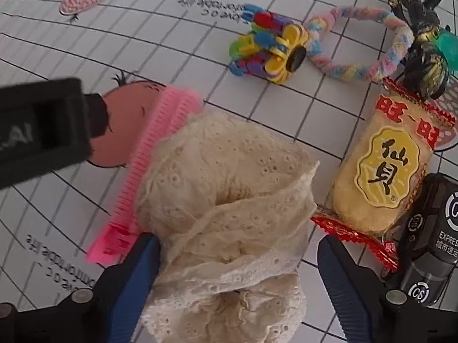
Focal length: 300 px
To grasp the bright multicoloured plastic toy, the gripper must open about 1.5 inches.
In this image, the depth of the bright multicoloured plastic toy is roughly 5.8 inches.
